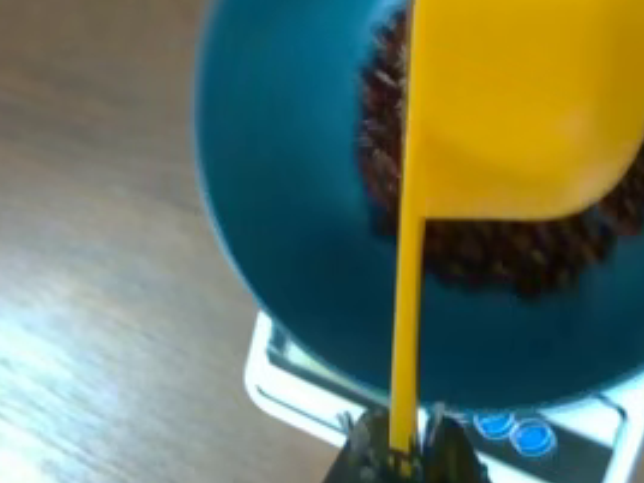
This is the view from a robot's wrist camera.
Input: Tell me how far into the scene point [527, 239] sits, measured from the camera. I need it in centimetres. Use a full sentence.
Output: From where the picture was taken, point [527, 239] is about 26 cm away.
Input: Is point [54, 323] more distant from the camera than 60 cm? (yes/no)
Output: No
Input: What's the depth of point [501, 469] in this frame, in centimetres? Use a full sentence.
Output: Seen from the camera, point [501, 469] lies at a depth of 29 cm.
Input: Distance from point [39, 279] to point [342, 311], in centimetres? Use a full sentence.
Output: As the crow flies, point [342, 311] to point [39, 279] is 21 cm.
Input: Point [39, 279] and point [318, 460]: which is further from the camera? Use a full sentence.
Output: Of point [39, 279] and point [318, 460], the more remote from the camera is point [39, 279].
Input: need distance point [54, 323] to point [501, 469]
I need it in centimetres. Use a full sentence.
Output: The actual distance between point [54, 323] and point [501, 469] is close to 23 cm.
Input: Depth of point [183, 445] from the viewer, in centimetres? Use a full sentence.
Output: In camera coordinates, point [183, 445] has a depth of 37 cm.
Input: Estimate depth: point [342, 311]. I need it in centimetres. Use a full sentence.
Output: The depth of point [342, 311] is 25 cm.
